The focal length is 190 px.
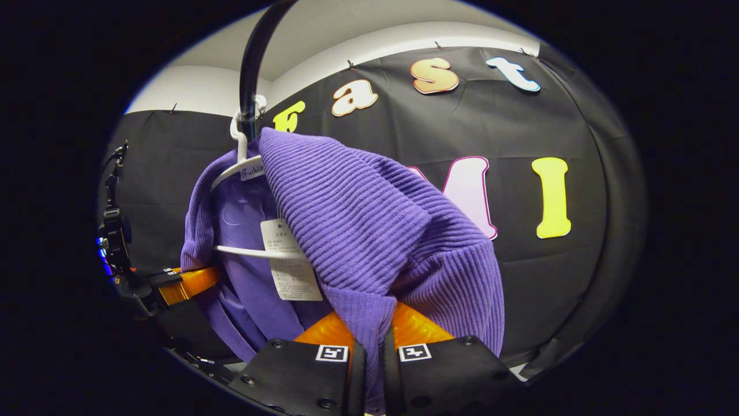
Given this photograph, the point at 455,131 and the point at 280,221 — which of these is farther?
the point at 455,131

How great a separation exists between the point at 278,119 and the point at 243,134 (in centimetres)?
100.0

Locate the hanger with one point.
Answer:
(239,167)

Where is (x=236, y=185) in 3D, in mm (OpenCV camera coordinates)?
(-138, -32, 151)

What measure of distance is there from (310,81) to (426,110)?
94.2 cm

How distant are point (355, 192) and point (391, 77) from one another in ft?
2.719

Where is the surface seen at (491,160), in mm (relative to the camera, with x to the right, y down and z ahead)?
(359, -174, 443)

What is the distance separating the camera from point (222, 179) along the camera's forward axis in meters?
0.146

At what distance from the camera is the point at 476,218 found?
0.462 metres

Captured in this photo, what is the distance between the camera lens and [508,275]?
1.322 ft

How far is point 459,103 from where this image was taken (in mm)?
484

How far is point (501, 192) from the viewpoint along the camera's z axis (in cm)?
42.7

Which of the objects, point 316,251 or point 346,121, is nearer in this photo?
point 316,251

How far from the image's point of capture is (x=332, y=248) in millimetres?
92

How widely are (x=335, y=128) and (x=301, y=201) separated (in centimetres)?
72.7

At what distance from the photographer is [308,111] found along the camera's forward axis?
2.521ft

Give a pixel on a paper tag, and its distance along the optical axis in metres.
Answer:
[288,266], 0.139 metres

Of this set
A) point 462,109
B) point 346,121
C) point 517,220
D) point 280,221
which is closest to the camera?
point 280,221

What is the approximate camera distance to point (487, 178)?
44.7cm
